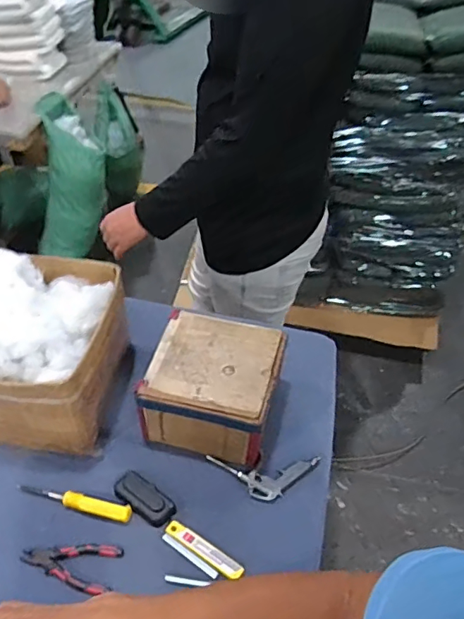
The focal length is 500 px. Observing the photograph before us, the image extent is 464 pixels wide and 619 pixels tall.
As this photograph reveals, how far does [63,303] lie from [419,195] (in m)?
1.519

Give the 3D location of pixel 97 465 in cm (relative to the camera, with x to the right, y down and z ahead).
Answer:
(-23.1, 26.8, 82.2)

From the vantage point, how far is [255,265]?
1222 mm

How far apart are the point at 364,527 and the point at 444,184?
1.187m

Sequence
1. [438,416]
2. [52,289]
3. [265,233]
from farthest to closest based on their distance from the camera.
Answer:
[438,416] > [265,233] > [52,289]

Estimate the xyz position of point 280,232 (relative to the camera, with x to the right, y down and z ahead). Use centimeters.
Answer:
(10.1, -16.0, 117.9)

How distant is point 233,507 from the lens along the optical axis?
78.8 cm

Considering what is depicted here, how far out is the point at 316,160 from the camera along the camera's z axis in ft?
3.600

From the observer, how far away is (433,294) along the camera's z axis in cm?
216.6

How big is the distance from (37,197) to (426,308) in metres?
1.961

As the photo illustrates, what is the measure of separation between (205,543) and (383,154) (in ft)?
5.434

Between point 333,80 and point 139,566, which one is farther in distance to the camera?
point 333,80

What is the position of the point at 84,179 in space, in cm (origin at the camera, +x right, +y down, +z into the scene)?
(-63.6, -54.2, 224.3)

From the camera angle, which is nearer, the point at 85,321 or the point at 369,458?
the point at 85,321

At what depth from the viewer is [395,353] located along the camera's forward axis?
6.852ft

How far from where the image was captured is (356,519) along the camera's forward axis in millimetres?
1587

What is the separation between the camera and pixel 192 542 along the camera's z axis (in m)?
0.728

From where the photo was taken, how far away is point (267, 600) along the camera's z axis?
368 millimetres

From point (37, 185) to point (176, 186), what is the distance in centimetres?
192.2

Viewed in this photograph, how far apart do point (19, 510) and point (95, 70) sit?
2353 mm

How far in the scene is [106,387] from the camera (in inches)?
34.34

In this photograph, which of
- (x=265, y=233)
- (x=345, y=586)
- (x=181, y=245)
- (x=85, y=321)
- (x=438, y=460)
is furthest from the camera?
(x=181, y=245)

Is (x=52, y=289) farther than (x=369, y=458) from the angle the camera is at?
No
